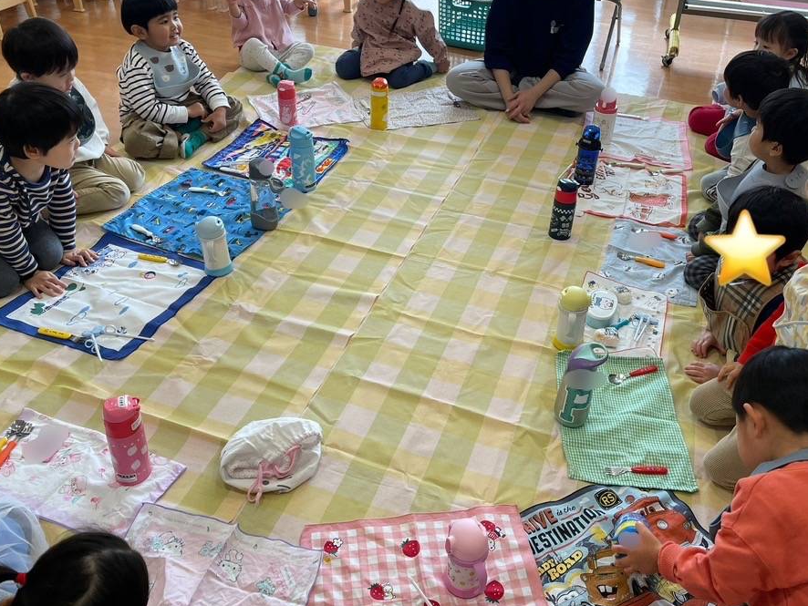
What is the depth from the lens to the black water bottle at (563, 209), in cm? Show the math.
Opposite edges: (568, 178), (558, 240)
Physical size parallel to the image plane: about 22.2 cm
Size in pixels = sqrt((568 - 558)^2 + (240 - 178)^2) = 63 px
Focal length: about 740 px
Depth = focal length * physical size / size in pixels = 740 * 22.2 / 63 = 260.8 cm
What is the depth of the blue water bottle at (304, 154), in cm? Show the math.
Opposite edges: (299, 125), (304, 192)
Physical size parallel to the image plane: about 25.5 cm
Size in pixels = sqrt((304 - 299)^2 + (192 - 125)^2) = 67 px
Depth = focal length * physical size / size in pixels = 740 * 25.5 / 67 = 281.6 cm
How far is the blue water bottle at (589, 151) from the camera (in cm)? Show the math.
Opposite edges: (592, 123), (583, 186)
Physical size parallel to the image plane: about 24.6 cm
Size in pixels = sqrt((592 - 583)^2 + (186 - 123)^2) = 64 px
Depth = focal length * physical size / size in pixels = 740 * 24.6 / 64 = 284.4 cm
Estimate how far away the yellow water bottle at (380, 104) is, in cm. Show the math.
Opposite edges: (380, 77), (379, 130)
Physical size parallel to the image plane: about 23.6 cm
Size in pixels = sqrt((380 - 379)^2 + (130 - 77)^2) = 53 px
Depth = focal length * physical size / size in pixels = 740 * 23.6 / 53 = 329.5 cm
